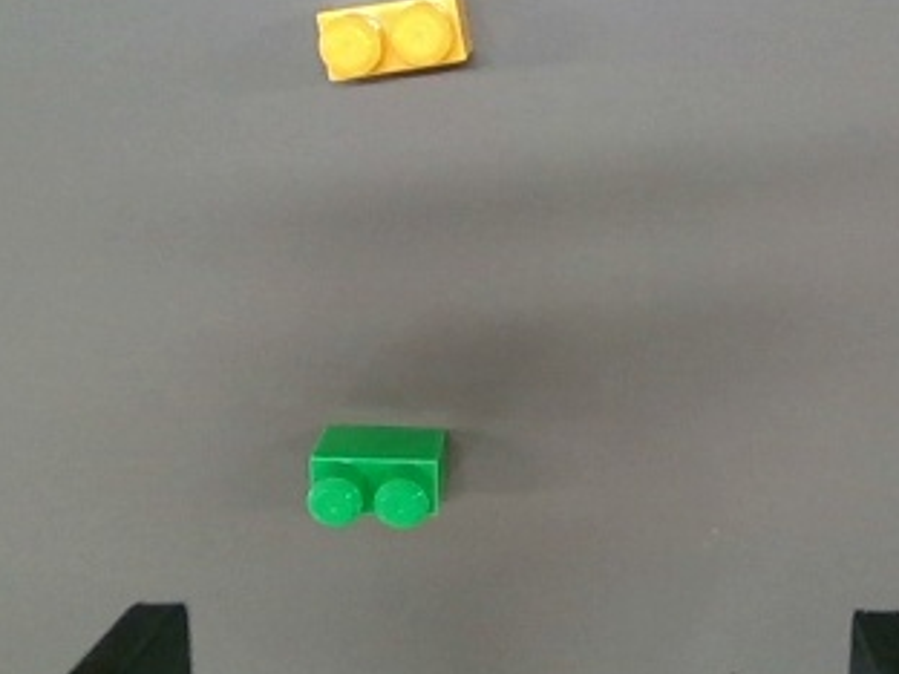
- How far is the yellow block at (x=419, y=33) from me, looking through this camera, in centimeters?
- 48.7 centimeters or so.
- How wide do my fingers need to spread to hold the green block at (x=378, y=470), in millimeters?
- Roughly 64 millimeters.
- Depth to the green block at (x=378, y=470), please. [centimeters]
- About 53.8 centimeters from the camera.
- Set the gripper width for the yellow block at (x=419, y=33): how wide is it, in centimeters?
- Just about 3.1 centimeters.
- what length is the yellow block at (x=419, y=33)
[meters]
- It's about 0.064 meters long.
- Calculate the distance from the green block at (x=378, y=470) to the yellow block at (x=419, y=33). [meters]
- They're about 0.211 meters apart.
